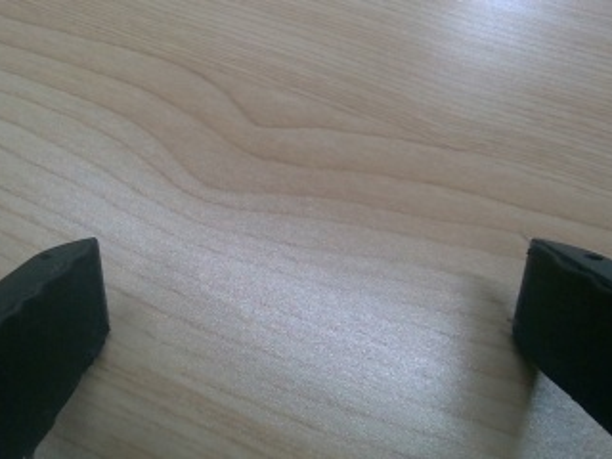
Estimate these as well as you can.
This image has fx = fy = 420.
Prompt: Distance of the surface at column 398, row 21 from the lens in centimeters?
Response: Estimated at 14.9 cm.

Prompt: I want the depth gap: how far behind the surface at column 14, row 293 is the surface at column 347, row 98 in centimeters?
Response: I'd say 7.2 cm.

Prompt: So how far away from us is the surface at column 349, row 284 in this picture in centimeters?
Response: The depth is 10.6 cm.

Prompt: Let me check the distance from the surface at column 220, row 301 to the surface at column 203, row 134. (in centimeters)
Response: Looks like 5.1 cm.

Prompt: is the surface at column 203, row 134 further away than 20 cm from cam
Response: No.

